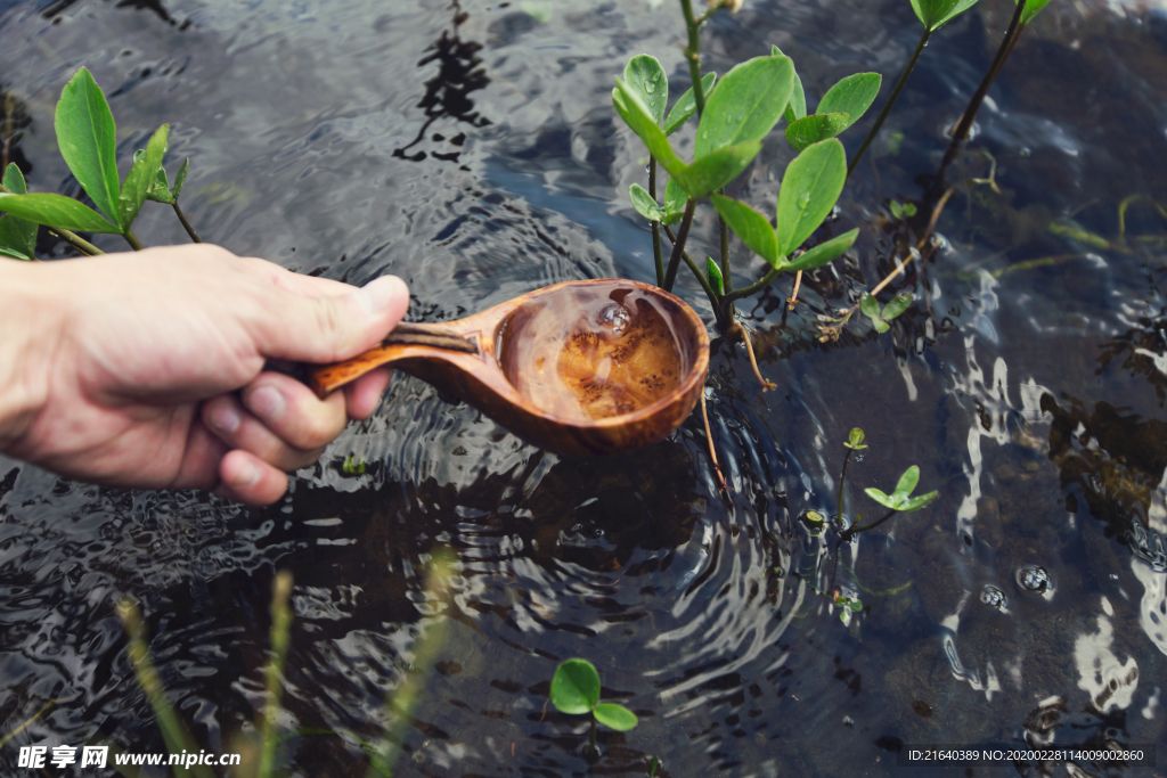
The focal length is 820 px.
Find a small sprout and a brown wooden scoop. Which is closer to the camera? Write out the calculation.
Small sprout: at (587, 697), depth: about 29.8 cm
Brown wooden scoop: at (562, 362), depth: about 37.1 cm
Depths: 29.8 < 37.1
Answer: small sprout
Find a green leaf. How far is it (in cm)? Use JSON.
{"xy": [89, 140], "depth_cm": 34.1}
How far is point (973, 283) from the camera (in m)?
0.416
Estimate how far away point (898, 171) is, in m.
0.454
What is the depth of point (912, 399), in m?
0.387
